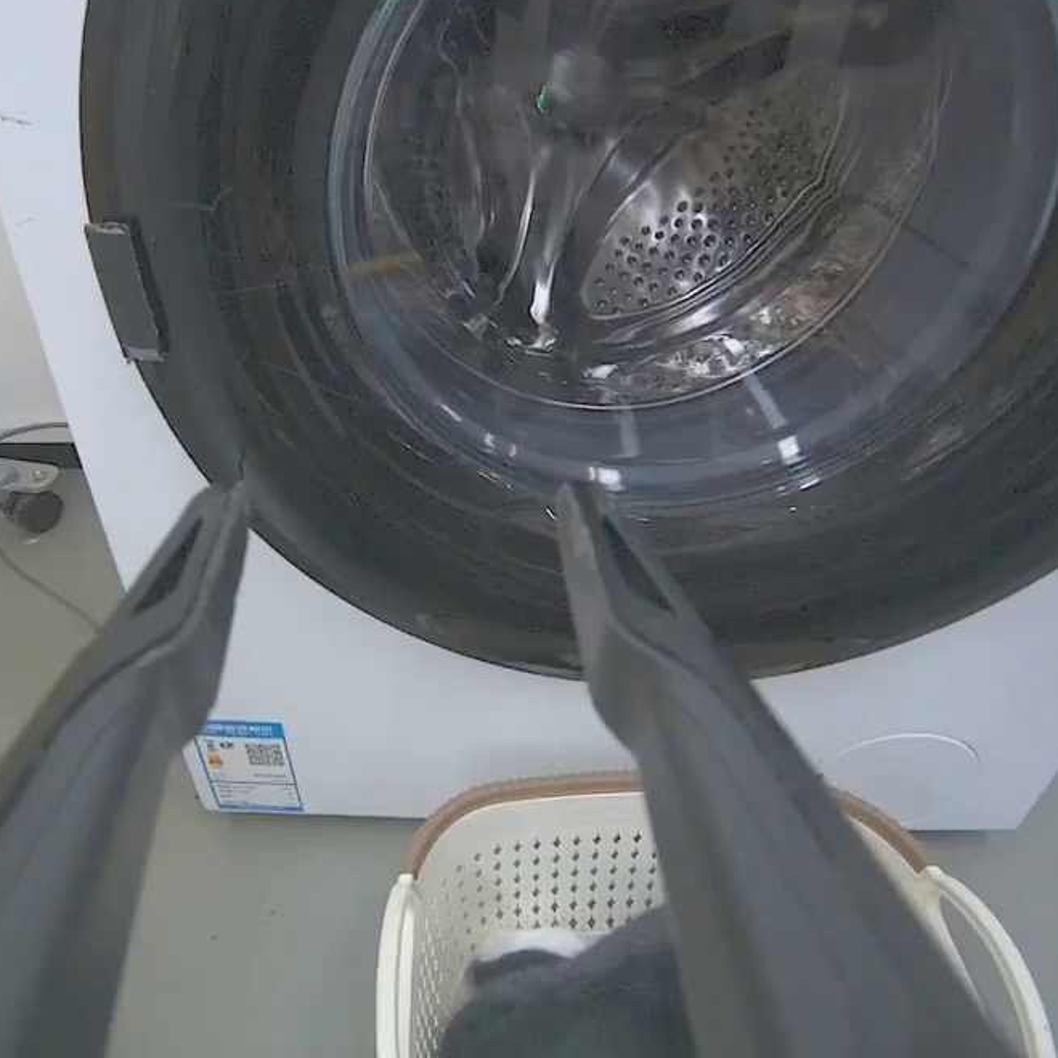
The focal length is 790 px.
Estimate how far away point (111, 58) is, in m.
0.283
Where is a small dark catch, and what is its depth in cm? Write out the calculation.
Position in the image: (129, 286)
Edges: (106, 220), (150, 361)
Apparent span = sqrt((150 - 106)**2 + (361 - 220)**2) = 148 px
Real span ~ 6.0 cm
Depth = focal length * real span / apparent span = 790 * 6.0 / 148 = 32.0 cm
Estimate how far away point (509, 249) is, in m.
0.397
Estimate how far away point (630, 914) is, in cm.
50.7
